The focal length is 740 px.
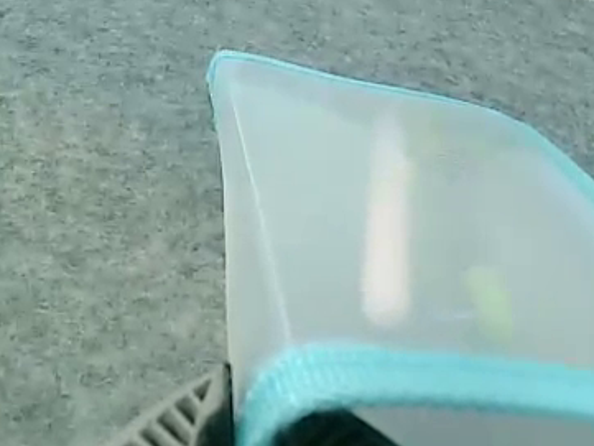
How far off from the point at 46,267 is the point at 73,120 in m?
0.066

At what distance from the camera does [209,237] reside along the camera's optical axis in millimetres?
246

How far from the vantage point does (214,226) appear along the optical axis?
0.820 feet

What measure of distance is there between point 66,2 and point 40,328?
6.25 inches

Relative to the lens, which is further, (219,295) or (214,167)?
(214,167)

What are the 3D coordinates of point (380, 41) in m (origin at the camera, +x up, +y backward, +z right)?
(0.080, -0.336, 0.037)

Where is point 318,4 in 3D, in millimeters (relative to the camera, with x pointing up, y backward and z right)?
(99, -348, 10)

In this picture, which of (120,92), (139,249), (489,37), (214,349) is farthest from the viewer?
(489,37)

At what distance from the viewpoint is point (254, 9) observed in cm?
33.7

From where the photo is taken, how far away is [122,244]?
9.43 inches

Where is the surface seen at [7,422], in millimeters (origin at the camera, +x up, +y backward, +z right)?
(-52, -195, -76)

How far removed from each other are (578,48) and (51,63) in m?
0.237

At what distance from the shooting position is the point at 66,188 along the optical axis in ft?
0.824

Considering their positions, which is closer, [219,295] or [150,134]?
[219,295]

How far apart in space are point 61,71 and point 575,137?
0.680 ft

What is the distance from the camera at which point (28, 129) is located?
0.267 m

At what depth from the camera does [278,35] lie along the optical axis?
0.328m

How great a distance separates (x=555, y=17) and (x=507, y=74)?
2.39 inches

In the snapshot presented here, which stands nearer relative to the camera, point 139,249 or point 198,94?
point 139,249

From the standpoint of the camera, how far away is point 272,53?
0.319 m

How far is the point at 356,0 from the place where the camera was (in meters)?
0.355

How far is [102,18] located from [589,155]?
20.7cm

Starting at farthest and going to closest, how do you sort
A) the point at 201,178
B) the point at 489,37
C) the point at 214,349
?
the point at 489,37
the point at 201,178
the point at 214,349
